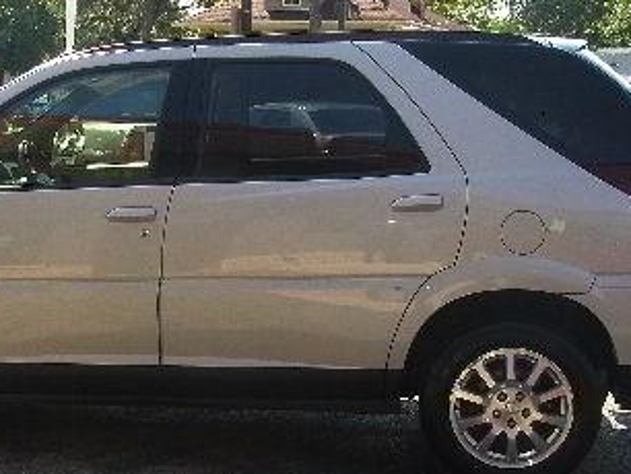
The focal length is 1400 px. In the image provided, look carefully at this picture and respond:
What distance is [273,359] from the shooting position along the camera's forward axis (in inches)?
226

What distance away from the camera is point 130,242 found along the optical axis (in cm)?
572

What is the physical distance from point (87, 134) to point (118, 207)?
374 millimetres

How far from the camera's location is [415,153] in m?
5.72

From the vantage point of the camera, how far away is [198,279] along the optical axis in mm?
5700

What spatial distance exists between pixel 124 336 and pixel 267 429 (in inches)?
47.7

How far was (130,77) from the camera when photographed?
5906 millimetres

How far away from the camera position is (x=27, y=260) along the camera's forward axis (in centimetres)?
576

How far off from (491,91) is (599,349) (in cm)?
114

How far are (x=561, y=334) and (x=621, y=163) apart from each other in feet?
2.38

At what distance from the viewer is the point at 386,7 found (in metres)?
65.0

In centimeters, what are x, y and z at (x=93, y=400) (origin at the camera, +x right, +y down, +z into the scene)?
(-93, 69, 585)

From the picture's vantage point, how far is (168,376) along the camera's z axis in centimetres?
577

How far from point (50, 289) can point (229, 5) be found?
68457 mm

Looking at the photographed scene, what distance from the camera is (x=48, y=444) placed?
6353 millimetres

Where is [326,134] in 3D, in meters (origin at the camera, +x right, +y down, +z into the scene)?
(0.04, -0.42, 5.76)

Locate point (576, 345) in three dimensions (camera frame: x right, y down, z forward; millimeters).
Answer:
(1048, 438, 5756)

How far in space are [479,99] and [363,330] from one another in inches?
41.2
